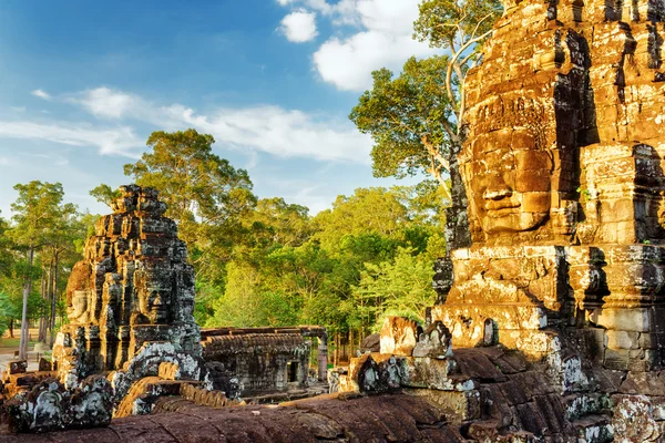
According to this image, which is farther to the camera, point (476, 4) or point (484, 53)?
point (476, 4)

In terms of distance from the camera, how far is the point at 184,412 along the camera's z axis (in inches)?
137

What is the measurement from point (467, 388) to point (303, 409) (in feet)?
4.06

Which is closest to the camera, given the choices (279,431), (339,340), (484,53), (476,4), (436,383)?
(279,431)

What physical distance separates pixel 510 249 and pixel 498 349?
1.10m

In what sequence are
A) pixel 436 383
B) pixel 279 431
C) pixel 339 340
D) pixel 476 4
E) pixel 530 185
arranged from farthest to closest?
pixel 339 340, pixel 476 4, pixel 530 185, pixel 436 383, pixel 279 431

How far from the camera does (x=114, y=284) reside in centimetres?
1125

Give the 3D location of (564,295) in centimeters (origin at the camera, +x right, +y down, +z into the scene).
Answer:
(219, 69, 553)

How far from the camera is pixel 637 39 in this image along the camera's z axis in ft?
19.9

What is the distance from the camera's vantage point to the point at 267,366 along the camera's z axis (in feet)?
67.2

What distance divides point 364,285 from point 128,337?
20329 mm

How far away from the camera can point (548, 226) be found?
230 inches

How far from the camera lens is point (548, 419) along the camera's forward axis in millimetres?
4691

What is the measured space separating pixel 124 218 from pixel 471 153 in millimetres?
8086

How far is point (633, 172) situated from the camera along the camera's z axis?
5484 millimetres

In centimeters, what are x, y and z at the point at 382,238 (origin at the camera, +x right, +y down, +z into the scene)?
(298, 101, 3462)

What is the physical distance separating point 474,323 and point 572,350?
900 mm

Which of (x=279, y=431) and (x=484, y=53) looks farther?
(x=484, y=53)

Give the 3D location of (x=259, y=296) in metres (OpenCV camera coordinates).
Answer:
(-3.48, 3.58, 28.11)

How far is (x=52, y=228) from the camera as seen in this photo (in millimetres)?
36844

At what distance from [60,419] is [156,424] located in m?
0.46

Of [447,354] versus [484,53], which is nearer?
[447,354]

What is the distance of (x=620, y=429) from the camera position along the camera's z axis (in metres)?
5.13
